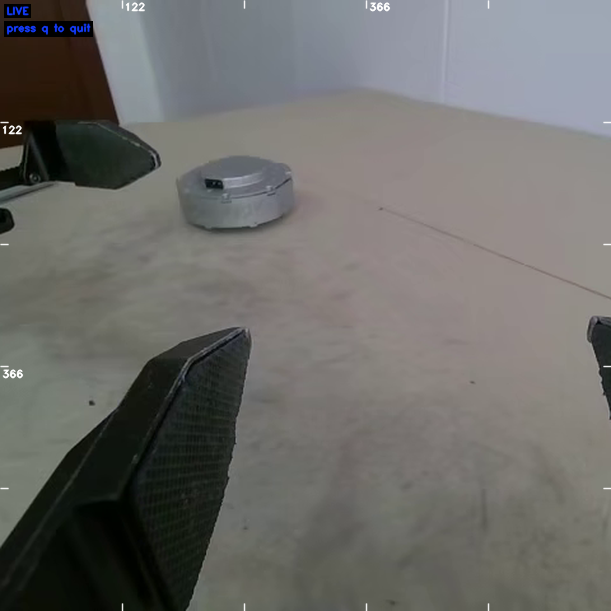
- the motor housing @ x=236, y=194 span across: 8.9cm
